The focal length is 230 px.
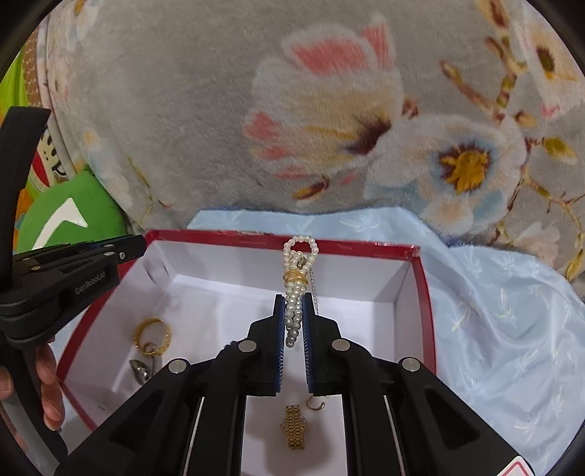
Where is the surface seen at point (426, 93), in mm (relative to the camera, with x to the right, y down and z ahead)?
(126, -145, 151)

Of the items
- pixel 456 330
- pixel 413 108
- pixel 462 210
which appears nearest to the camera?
pixel 413 108

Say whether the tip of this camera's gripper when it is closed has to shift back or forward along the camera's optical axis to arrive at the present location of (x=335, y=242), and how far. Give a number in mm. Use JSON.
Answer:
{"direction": "forward", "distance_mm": 78}

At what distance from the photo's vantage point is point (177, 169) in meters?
0.299

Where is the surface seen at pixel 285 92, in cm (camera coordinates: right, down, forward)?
(-0.9, -15.4, 19.0)

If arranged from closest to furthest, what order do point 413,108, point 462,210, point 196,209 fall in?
point 413,108 < point 462,210 < point 196,209

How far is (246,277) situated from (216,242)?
0.058 m

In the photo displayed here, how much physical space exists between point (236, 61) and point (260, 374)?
10.11 inches

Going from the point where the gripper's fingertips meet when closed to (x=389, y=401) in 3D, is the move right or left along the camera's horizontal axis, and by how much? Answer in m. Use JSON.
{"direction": "right", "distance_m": 0.031}

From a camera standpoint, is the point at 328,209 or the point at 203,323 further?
the point at 328,209

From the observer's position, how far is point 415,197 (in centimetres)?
24.7

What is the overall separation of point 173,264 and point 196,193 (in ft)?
0.385

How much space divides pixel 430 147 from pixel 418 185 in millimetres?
52

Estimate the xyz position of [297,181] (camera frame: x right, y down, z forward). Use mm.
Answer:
(4, -81, 278)

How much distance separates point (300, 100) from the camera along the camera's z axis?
0.194m

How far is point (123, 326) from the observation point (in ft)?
0.710

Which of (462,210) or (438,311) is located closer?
(438,311)

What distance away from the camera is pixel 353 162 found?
23.8 centimetres

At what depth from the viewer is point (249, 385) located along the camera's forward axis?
0.202 feet

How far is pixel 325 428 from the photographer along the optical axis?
0.152m

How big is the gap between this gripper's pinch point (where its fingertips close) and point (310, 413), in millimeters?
122

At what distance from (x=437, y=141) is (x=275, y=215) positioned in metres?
0.235

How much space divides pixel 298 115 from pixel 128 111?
10.14 inches

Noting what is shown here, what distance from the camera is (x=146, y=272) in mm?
262

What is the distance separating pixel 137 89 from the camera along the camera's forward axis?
0.648 feet

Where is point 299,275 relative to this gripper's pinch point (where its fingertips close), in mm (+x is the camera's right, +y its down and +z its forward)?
(2, -20, 3)

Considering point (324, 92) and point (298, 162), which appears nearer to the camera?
point (324, 92)
